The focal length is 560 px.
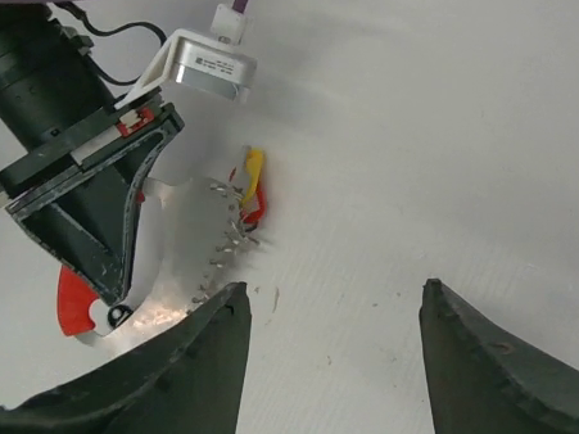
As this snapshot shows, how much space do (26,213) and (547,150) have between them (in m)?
0.30

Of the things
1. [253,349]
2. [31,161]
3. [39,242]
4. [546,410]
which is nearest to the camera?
[546,410]

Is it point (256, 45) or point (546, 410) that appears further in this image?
point (256, 45)

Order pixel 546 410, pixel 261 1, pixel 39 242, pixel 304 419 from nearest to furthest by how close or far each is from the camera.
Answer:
pixel 546 410, pixel 39 242, pixel 304 419, pixel 261 1

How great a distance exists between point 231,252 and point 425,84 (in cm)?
17.9

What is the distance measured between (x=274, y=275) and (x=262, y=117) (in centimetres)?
11.8

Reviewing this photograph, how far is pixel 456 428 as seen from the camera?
0.10 metres

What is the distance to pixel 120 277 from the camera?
34.8cm

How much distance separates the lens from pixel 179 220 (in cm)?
42.8

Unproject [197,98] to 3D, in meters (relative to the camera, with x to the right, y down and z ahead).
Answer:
(-0.072, -0.094, 0.448)

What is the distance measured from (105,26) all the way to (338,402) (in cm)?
38.2

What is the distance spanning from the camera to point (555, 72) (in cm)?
32.6

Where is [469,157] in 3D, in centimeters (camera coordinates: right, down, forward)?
(11.3, -3.8, 34.0)

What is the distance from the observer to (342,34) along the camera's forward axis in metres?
0.40

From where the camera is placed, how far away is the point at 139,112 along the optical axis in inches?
11.81

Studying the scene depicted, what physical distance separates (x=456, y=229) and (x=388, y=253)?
0.151 ft

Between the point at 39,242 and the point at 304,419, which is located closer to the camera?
the point at 39,242

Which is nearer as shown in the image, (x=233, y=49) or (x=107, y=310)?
(x=233, y=49)

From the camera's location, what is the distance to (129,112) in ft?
0.97

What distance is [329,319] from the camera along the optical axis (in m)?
0.36

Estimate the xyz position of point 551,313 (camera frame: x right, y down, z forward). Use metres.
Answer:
(0.150, 0.055, 0.302)

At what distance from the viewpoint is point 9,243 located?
1.687ft

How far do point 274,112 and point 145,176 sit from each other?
12.6 cm
